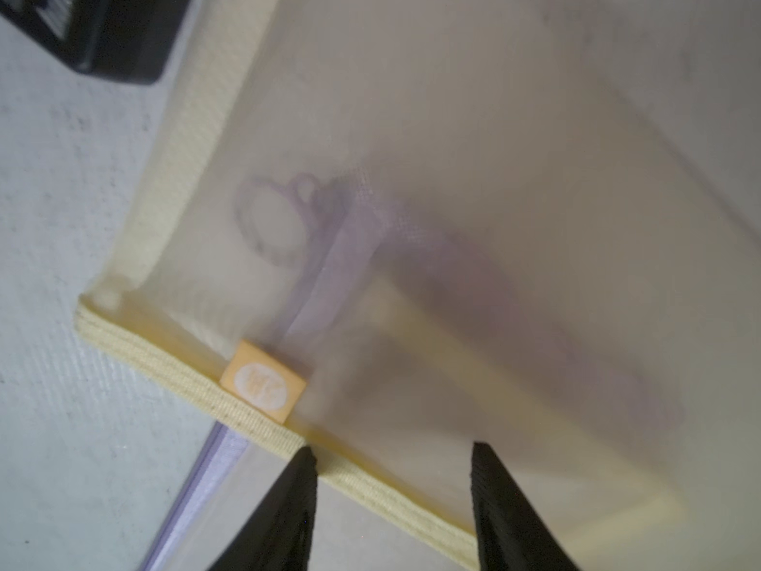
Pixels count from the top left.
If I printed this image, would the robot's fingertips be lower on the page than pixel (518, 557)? no
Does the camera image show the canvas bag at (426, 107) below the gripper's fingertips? no
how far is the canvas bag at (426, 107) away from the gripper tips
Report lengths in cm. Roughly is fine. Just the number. 9
